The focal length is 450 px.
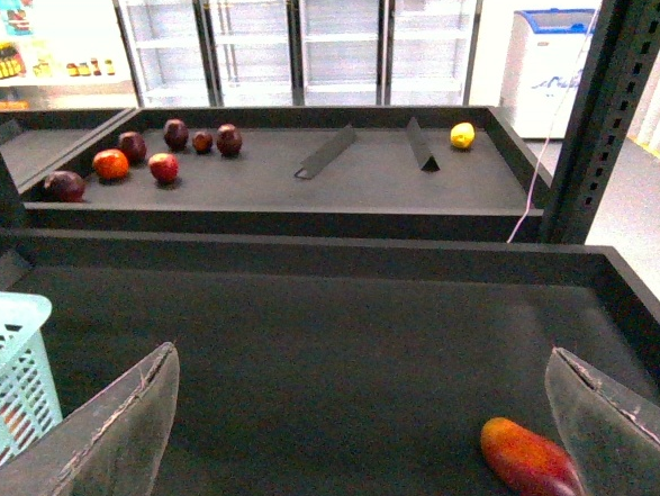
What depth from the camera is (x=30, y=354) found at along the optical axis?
1.433 ft

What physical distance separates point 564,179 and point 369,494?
605 millimetres

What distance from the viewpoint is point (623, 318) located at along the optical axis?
0.69 meters

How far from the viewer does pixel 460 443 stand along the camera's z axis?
20.71 inches

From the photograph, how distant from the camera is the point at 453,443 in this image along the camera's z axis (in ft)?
1.73

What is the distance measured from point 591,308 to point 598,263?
0.267 ft

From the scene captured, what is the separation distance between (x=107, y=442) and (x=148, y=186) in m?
1.15

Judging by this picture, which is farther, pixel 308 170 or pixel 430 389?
pixel 308 170

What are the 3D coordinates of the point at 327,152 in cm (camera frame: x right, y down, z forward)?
(-0.7, -26.9, 127.4)

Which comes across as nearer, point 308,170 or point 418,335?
point 418,335

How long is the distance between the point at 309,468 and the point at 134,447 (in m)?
0.48

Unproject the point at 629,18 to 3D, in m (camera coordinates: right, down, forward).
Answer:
(0.409, -0.314, 0.621)

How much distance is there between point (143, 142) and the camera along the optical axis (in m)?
1.26

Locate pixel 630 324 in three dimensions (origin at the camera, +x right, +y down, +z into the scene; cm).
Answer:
(45.1, 11.5, 66.9)

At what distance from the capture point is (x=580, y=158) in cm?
74.0

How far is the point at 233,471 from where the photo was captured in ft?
1.65

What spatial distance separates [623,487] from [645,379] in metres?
0.67

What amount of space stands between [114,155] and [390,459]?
1.02 meters

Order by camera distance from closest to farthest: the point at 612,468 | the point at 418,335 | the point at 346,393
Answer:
the point at 612,468
the point at 346,393
the point at 418,335

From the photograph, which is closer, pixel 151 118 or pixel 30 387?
pixel 30 387

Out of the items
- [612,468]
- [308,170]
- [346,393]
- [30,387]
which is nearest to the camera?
[612,468]

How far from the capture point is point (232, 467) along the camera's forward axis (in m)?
0.51

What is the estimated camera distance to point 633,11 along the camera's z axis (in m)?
0.61
